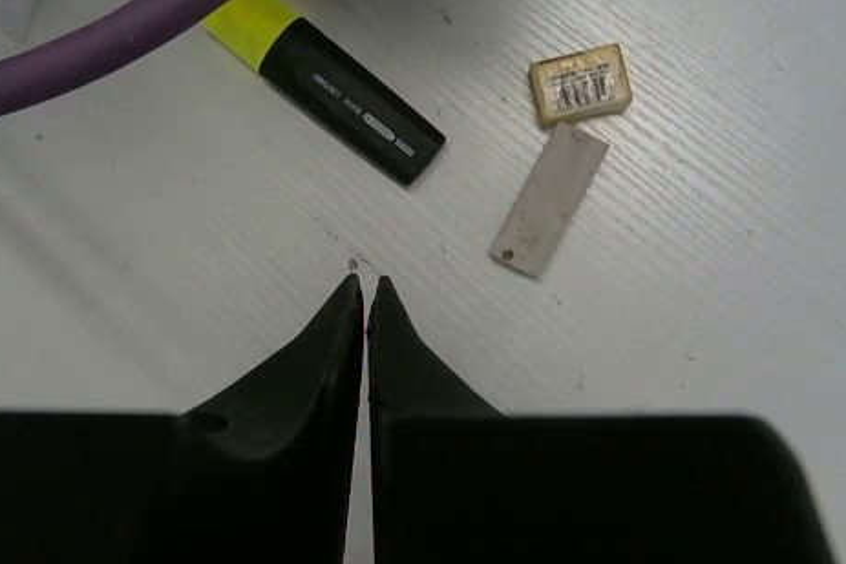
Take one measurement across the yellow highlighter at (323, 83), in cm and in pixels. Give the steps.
Physical span ≈ 2.6 cm
Edges: (304, 108), (347, 54)
Apparent span = √((347 - 304)² + (108 - 54)²) = 69 px
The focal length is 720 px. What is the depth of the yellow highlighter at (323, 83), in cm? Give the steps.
Depth = focal length × physical span / apparent span = 720 × 2.6 / 69 = 27.1 cm
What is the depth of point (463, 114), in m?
0.273
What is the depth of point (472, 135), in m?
0.272
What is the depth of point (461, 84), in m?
0.273
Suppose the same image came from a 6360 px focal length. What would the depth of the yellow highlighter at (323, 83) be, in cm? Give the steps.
Depth = focal length × physical span / apparent span = 6360 × 2.6 / 69 = 239.7 cm
